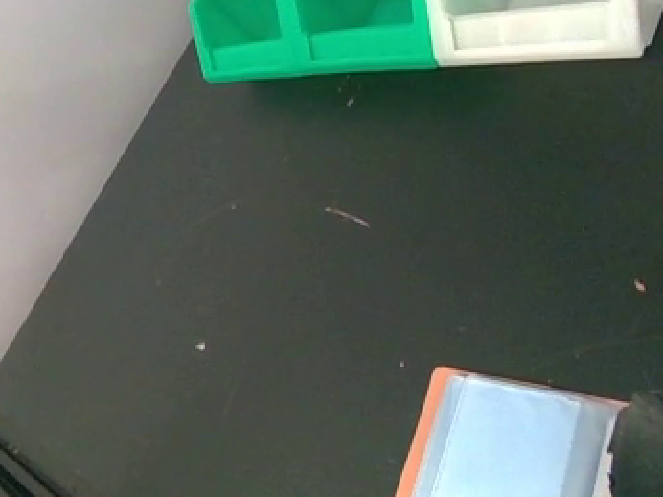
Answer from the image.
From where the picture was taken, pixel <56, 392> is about 572 millimeters away.
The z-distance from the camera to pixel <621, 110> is 396 millimeters.
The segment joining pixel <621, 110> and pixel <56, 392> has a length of 441 millimeters.
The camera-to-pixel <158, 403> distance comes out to 495 millimeters.
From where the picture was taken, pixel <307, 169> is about 526 millimeters away.
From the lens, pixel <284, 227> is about 508 millimeters away.
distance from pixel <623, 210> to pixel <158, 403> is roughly 305 millimeters
